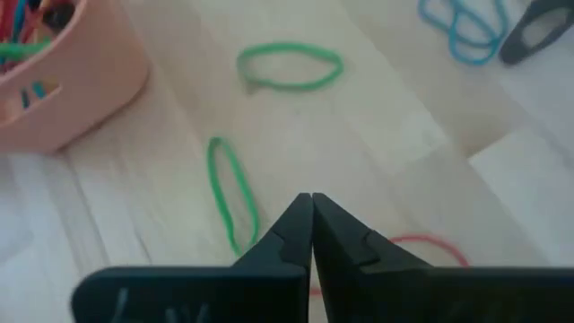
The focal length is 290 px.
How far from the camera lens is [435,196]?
0.574 feet

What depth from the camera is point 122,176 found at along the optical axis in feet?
0.69

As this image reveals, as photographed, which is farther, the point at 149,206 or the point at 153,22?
the point at 153,22

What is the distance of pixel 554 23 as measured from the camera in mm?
187

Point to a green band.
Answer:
[231, 192]

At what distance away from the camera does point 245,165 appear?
0.20m

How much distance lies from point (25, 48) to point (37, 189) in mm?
109

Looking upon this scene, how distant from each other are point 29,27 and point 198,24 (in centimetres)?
13.2

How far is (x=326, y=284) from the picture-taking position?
3.43 inches

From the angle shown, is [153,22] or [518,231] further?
[153,22]

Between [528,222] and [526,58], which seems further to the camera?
[526,58]

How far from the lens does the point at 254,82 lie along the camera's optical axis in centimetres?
21.0

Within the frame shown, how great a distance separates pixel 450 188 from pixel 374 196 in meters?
0.04

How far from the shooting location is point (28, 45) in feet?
0.74

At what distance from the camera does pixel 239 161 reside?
198mm

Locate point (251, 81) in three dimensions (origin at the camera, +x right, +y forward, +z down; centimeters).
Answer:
(-2.5, 21.1, -5.7)

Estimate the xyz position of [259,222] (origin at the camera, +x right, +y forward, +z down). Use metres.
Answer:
(-0.017, 0.187, 0.040)
